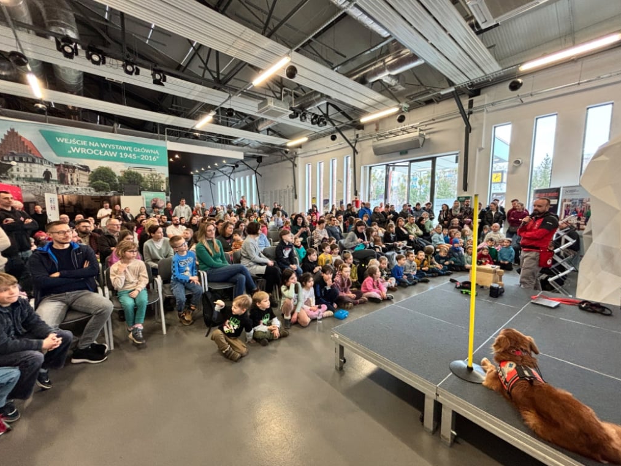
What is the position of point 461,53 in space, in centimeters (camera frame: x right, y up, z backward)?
(271, 322, -454)

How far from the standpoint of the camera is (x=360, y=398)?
1.86 m

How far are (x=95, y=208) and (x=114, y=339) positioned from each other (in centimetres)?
686

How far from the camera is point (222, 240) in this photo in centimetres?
432

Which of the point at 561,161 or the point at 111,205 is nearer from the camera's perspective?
the point at 561,161

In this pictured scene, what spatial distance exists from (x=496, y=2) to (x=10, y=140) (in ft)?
34.7

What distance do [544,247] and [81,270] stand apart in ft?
17.6

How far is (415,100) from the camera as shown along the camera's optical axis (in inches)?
263

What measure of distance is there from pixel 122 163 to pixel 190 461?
905 centimetres

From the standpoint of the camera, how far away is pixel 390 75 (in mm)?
5918

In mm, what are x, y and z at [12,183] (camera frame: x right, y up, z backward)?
(-7561, 1271, -6428)

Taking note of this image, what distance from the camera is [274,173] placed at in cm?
1445

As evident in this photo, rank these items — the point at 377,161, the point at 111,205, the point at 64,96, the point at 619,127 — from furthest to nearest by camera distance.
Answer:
the point at 377,161 → the point at 111,205 → the point at 64,96 → the point at 619,127

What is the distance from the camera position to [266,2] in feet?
15.1

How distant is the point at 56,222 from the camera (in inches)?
94.4

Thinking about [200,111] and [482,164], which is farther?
[200,111]

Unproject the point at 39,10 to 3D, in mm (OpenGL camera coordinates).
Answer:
(-4730, 3894, -4421)

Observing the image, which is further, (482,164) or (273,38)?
(482,164)

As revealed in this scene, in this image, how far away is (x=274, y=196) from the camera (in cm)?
1461

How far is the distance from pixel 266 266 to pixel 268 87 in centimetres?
574

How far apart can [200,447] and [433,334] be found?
178 cm

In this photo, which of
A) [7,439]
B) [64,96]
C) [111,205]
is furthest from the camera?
[111,205]

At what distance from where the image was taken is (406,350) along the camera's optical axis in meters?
1.83
